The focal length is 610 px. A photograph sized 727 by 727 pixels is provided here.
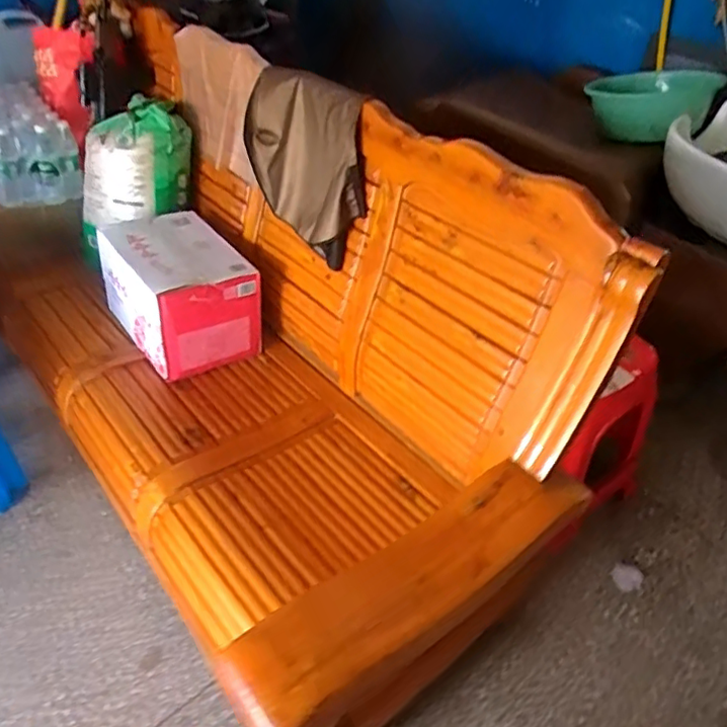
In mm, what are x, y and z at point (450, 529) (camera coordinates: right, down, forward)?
(133, 254, 939)

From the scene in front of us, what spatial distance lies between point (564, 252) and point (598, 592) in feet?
2.789

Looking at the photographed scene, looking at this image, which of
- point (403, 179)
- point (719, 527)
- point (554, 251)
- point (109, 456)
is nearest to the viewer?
point (554, 251)

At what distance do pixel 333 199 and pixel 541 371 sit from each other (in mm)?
576

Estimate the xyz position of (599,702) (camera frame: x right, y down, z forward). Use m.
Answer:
(0.481, 0.689, 1.246)

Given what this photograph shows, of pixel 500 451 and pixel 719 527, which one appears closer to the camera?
pixel 500 451

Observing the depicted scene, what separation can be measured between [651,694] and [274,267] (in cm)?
125.9

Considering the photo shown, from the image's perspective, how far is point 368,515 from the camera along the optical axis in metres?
1.278

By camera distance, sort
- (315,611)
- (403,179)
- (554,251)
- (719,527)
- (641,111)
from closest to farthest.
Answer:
1. (315,611)
2. (554,251)
3. (403,179)
4. (719,527)
5. (641,111)

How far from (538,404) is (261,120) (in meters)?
0.959

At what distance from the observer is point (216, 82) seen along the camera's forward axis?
1531mm

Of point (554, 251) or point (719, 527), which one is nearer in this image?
point (554, 251)

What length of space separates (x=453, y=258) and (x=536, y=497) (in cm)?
48.2

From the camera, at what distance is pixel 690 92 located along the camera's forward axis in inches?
67.88

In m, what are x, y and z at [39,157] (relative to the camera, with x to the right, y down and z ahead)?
(-0.849, -0.541, 1.608)

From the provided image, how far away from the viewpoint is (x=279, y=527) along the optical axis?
3.943 ft

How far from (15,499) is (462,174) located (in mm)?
1354

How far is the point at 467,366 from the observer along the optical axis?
1.214 meters

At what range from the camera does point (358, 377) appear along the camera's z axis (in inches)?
56.27

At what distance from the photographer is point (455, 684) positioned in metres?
1.253

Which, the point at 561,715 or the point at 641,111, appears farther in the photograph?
the point at 641,111

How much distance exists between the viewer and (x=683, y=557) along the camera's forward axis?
149.0 cm

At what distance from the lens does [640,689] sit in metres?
1.264
